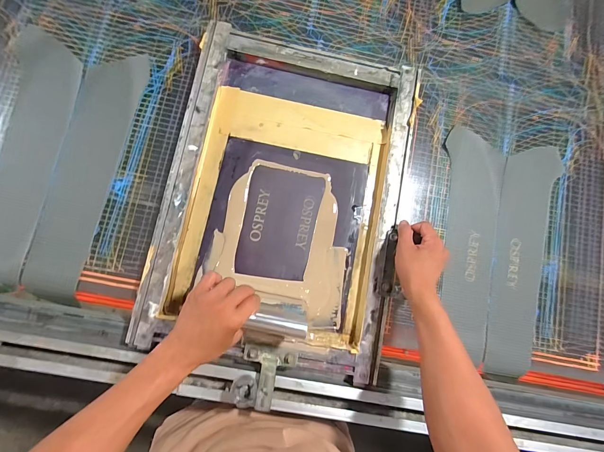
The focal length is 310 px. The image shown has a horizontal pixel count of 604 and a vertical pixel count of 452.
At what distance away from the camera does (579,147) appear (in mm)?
613

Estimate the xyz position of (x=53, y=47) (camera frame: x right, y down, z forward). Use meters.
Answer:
(-0.443, -0.318, 0.551)

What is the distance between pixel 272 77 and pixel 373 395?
23.17 inches

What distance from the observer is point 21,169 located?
1.740 feet

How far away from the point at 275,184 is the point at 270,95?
17.0cm

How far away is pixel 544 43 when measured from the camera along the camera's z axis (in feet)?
2.090

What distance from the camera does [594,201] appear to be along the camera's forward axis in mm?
608

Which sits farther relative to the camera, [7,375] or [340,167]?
[7,375]

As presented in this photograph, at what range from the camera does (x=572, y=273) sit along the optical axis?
589mm

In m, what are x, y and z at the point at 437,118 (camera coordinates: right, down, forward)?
(0.262, -0.209, 0.600)

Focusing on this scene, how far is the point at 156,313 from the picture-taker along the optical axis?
48.6cm

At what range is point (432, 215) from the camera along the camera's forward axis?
586 mm

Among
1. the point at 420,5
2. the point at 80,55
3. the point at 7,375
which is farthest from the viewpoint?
the point at 7,375

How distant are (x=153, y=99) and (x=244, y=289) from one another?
38.6 centimetres

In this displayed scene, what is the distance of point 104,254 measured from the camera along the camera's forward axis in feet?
1.688

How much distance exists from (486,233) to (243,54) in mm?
560

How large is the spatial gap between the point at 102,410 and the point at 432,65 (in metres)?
0.748

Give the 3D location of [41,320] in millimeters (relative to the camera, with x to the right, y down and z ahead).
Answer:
(-413, 151, 490)

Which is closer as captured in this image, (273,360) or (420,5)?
(273,360)

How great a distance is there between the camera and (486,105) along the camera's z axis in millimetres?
615

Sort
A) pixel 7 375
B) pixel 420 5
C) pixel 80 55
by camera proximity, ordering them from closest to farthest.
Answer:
1. pixel 80 55
2. pixel 420 5
3. pixel 7 375

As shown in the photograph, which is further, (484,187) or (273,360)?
(484,187)

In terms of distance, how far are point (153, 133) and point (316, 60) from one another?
322 millimetres
